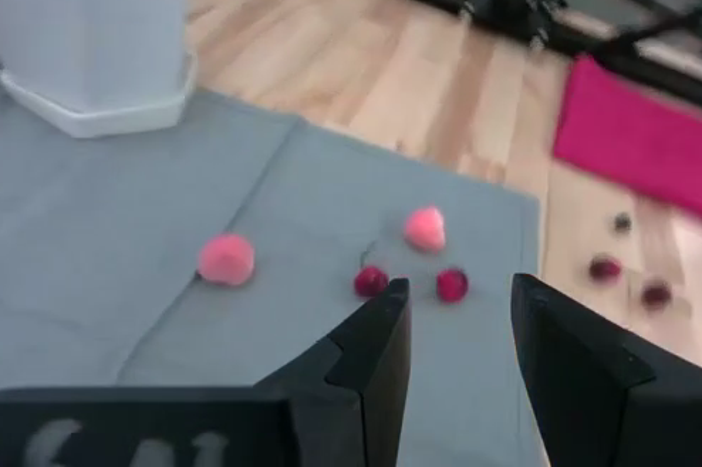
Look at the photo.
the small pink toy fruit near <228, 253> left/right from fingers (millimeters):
left by 124
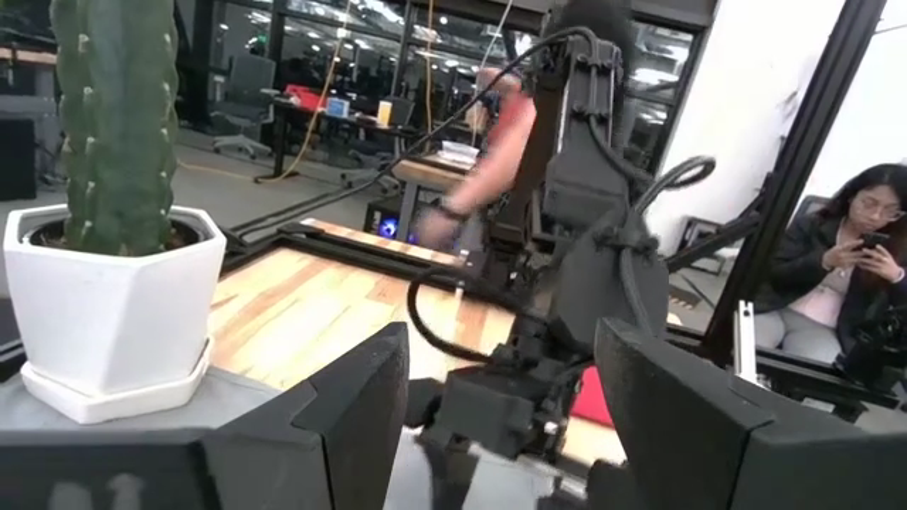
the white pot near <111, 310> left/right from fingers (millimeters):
left by 249
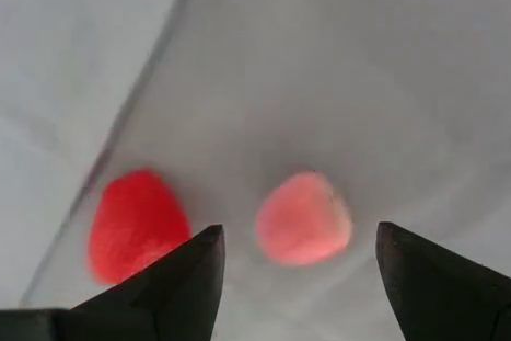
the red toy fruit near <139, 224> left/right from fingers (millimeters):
left by 56
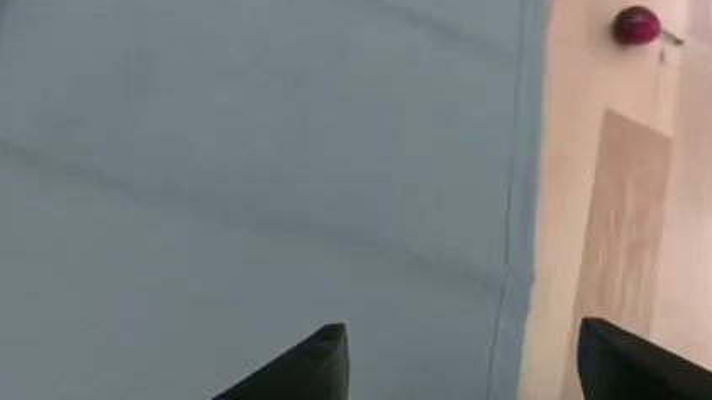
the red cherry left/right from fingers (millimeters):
right by 111
